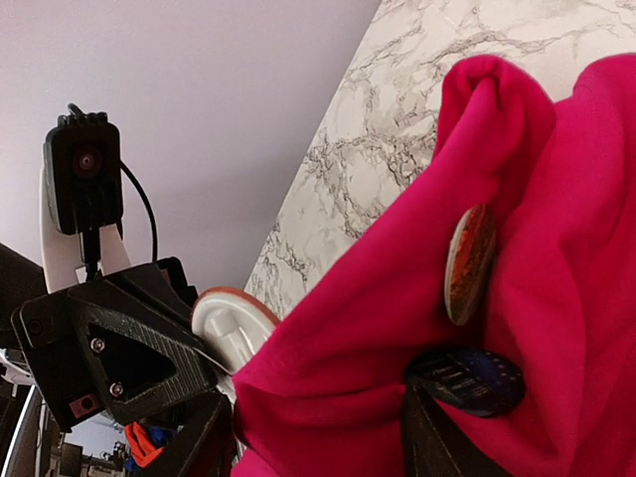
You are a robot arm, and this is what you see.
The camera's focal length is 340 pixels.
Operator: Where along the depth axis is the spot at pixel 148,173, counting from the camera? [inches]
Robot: The spot at pixel 148,173 sits about 20.5 inches away.
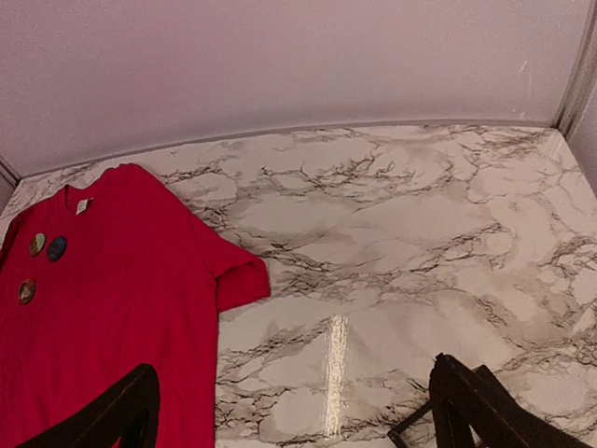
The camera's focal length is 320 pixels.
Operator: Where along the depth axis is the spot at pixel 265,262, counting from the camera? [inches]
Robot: The spot at pixel 265,262 sits about 13.4 inches away.
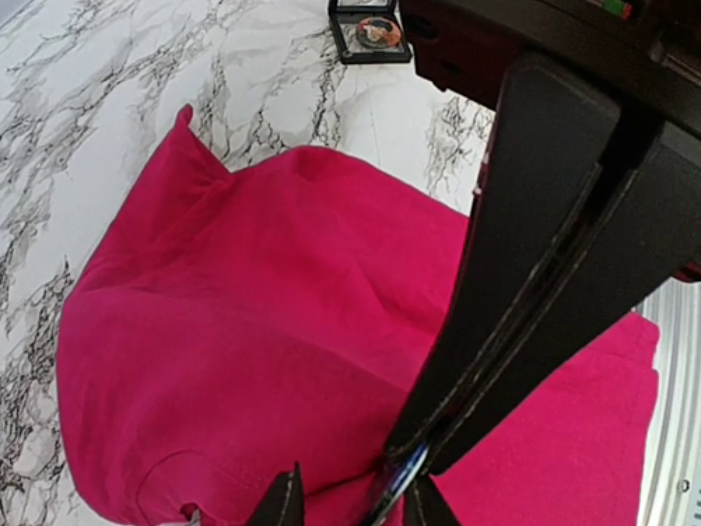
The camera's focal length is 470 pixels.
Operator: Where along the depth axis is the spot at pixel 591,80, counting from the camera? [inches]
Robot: The spot at pixel 591,80 sits about 2.7 inches away.
